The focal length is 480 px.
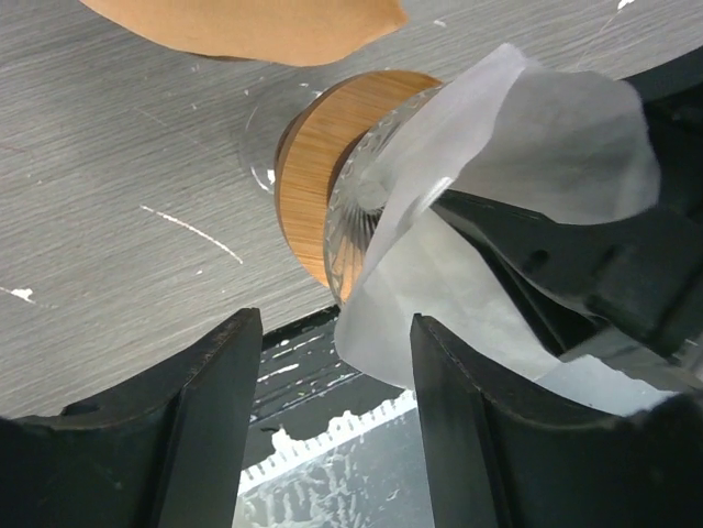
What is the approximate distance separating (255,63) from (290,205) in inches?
6.15

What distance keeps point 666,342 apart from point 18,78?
32.7cm

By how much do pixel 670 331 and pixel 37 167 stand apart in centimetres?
32.5

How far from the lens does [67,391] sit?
339 mm

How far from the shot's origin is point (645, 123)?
0.134 metres

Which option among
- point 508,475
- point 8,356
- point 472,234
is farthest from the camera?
point 8,356

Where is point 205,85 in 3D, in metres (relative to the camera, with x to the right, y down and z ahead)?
(-0.092, -0.113, 0.298)

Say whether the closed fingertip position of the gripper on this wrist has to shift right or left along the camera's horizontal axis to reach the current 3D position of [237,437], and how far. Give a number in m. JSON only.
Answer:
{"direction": "left", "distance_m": 0.022}

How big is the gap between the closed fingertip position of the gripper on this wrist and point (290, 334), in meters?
0.244

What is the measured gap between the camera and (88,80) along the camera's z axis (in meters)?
0.275

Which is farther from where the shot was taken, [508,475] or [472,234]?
[472,234]

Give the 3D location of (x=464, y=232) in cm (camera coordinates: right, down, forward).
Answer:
(4.2, -1.2, 18.0)

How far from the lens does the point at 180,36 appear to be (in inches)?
4.03

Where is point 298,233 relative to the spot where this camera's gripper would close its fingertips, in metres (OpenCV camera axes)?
(-0.016, -0.031, 0.050)

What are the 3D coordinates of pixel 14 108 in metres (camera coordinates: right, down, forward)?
(-0.195, -0.090, 0.268)

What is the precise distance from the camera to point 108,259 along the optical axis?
1.035 ft

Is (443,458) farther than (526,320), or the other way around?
(526,320)

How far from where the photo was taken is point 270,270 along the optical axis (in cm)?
35.8

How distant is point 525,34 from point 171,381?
37.1cm

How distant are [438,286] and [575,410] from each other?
0.375ft

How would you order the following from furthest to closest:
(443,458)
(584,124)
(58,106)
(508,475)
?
1. (58,106)
2. (584,124)
3. (443,458)
4. (508,475)

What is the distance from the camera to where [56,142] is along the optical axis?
28.1 cm

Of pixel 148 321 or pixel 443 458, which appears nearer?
pixel 443 458

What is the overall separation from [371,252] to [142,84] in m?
0.232

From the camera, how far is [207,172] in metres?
0.317

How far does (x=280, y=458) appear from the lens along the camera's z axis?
1.382 ft

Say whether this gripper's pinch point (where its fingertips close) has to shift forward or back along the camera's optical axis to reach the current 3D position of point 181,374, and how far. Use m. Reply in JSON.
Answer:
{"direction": "back", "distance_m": 0.058}
